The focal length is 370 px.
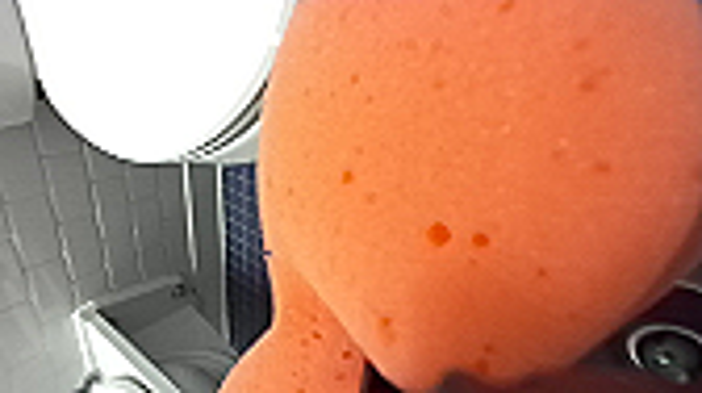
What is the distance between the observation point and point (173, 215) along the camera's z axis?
3.420ft

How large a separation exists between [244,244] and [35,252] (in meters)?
0.507

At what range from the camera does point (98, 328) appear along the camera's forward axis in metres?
0.859

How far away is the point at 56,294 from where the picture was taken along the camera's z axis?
2.798ft

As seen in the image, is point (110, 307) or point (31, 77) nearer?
point (31, 77)

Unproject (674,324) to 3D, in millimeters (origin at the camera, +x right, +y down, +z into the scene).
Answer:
(266, 99, 288)

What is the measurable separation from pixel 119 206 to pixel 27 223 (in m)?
0.183

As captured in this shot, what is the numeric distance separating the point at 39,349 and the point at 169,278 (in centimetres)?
32.8

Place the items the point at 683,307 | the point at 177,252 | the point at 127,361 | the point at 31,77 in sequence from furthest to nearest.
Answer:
the point at 177,252
the point at 127,361
the point at 31,77
the point at 683,307

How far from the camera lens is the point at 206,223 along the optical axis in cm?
114.6

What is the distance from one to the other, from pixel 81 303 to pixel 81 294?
2.4 centimetres

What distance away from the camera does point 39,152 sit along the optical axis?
74.2cm

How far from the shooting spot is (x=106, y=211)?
2.906ft

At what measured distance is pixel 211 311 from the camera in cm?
127.3

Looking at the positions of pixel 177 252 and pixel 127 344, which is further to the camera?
pixel 177 252

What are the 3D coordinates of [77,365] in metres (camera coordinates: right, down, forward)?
(-0.687, 0.432, 0.943)

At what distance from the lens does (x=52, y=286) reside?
2.760ft

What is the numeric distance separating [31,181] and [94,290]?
0.320 meters

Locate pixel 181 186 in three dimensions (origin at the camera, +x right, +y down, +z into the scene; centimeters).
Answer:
(-45.2, -3.9, 103.3)

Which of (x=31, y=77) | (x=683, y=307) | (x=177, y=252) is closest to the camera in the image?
(x=683, y=307)

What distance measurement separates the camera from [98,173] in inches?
33.27

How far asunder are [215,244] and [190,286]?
15.3cm

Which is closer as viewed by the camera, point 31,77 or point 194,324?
point 31,77
